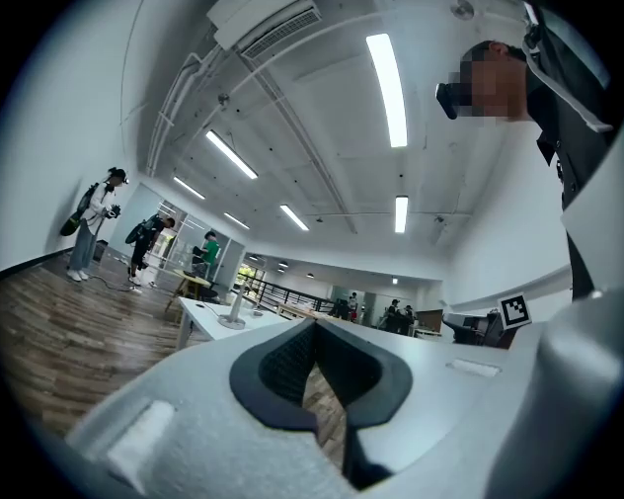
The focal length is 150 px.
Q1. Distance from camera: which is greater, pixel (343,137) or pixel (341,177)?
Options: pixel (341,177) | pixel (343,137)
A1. pixel (341,177)

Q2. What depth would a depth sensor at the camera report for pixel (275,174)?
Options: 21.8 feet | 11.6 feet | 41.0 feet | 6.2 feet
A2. 11.6 feet

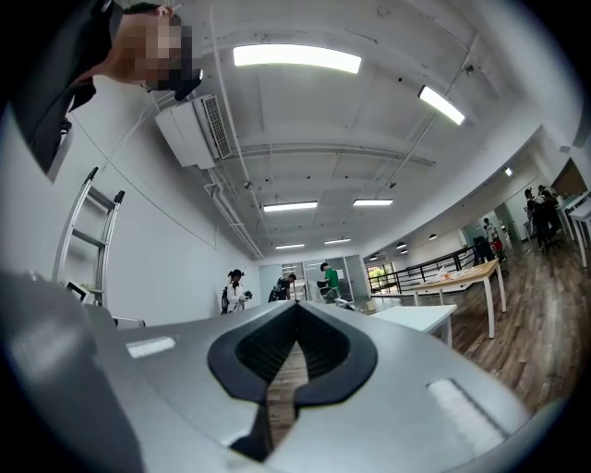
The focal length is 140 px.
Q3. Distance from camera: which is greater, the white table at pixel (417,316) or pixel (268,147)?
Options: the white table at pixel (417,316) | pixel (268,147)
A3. pixel (268,147)

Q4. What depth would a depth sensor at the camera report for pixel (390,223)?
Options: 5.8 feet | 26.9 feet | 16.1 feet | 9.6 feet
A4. 16.1 feet

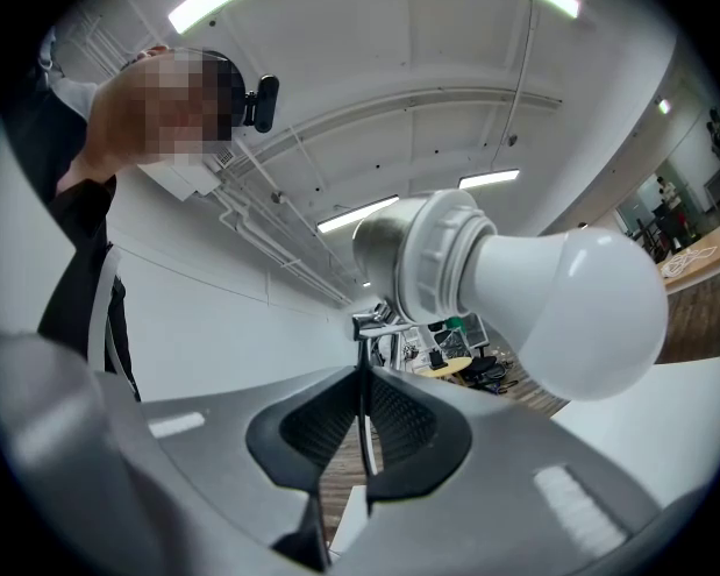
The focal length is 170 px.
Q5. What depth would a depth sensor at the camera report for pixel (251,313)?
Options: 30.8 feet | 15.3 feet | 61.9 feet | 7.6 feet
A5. 7.6 feet

